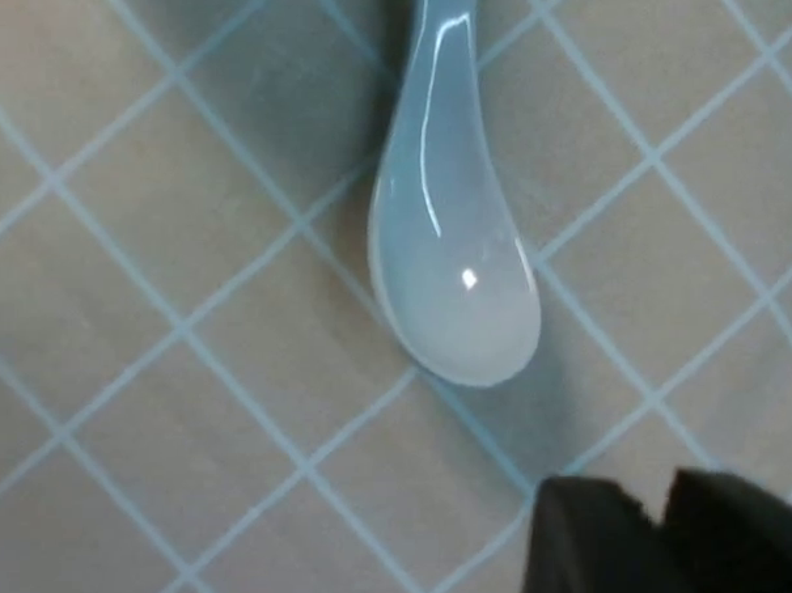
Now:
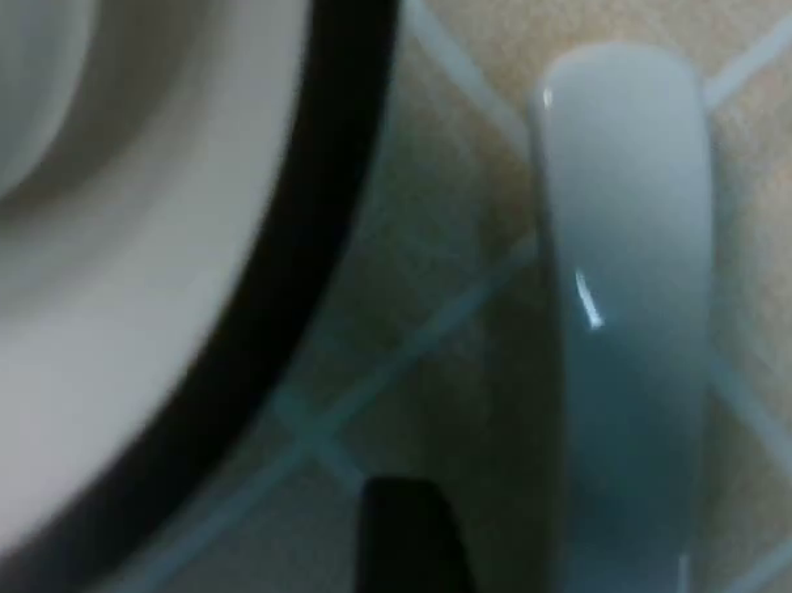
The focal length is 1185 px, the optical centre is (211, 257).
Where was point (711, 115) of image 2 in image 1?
out of view
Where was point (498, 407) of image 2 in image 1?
out of view
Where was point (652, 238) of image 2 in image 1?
out of view
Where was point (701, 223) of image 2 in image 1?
out of view
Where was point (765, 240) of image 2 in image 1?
out of view
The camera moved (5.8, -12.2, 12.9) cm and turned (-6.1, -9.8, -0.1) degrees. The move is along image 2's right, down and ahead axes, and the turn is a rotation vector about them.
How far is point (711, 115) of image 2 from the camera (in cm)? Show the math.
Same point in image 1: out of view, so can't triangulate
Depth ≈ 13.3 cm
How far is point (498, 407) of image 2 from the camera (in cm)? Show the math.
Same point in image 1: out of view, so can't triangulate
Depth ≈ 13.9 cm
